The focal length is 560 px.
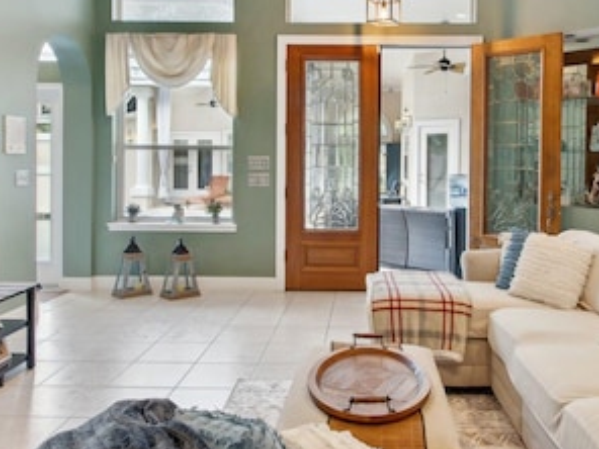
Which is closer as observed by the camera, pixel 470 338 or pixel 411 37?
pixel 470 338

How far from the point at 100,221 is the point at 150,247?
0.56 m

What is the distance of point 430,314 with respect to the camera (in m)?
3.28

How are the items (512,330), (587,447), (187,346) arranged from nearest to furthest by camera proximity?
(587,447) → (512,330) → (187,346)

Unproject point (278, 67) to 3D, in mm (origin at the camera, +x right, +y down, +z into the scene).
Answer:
(-192, -1558, 5463)

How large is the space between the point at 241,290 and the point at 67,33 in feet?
9.36

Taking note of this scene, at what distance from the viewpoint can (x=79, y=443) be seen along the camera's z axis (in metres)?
1.11

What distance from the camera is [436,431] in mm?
1983

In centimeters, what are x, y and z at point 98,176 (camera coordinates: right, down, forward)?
(-197, -50, 580)

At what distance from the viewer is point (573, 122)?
5.18m

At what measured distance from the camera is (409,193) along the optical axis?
1013 cm

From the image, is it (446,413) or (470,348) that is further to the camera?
(470,348)

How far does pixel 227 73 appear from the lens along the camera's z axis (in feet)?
17.9

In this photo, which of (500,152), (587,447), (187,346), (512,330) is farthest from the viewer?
(500,152)

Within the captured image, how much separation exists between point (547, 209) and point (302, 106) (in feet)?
8.16

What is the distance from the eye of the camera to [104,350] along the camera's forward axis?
13.6 ft

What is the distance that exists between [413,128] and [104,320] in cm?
643

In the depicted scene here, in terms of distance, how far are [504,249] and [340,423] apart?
2212mm

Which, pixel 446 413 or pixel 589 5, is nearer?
pixel 446 413

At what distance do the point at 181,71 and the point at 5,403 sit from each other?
3.23 metres

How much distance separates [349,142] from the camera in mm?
5572

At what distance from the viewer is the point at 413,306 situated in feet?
10.8

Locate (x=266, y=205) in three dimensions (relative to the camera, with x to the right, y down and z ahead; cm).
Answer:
(-31, -22, 569)
